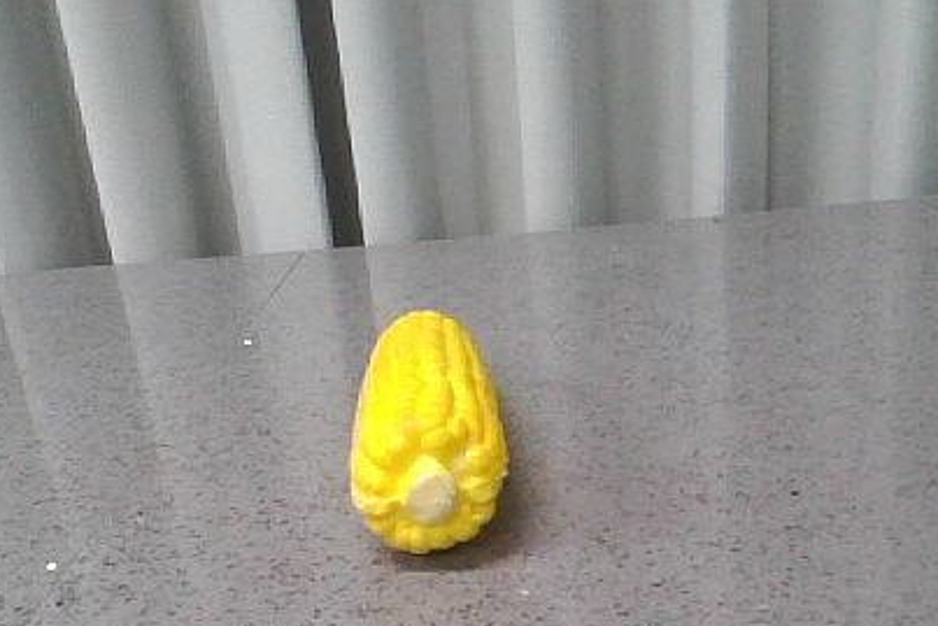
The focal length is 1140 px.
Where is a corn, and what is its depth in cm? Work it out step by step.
Location: (429, 464)
Edge pixels: (354, 432), (503, 432)
Size in the image = 503 - 354 = 149 px
Actual size ~ 4.7 cm
Depth = focal length * actual size / size in the image = 1140 * 4.7 / 149 = 36.0 cm
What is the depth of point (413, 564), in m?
0.354
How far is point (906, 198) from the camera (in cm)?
74.5
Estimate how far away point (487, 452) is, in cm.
34.0
